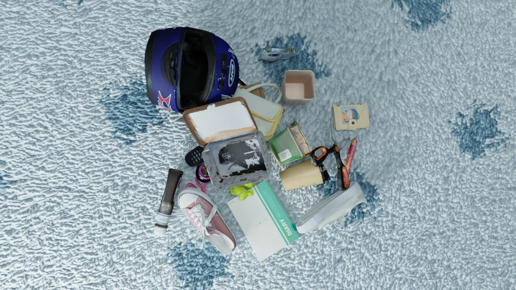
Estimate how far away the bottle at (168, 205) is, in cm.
109.3
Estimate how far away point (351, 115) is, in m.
1.187
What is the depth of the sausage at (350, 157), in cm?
118.3
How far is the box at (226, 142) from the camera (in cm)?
103.1
